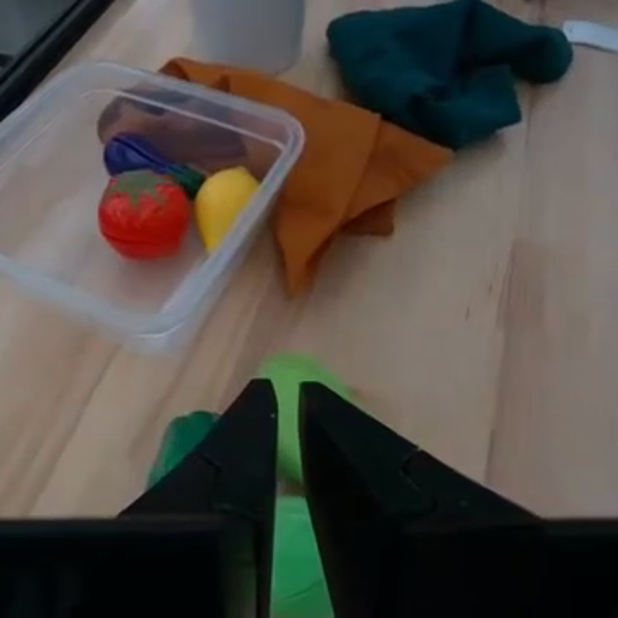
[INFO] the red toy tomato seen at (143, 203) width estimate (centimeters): 5.3
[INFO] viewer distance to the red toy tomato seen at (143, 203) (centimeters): 32.0
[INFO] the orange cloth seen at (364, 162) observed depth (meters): 0.333
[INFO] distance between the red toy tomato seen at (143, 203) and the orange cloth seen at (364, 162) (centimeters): 13.4
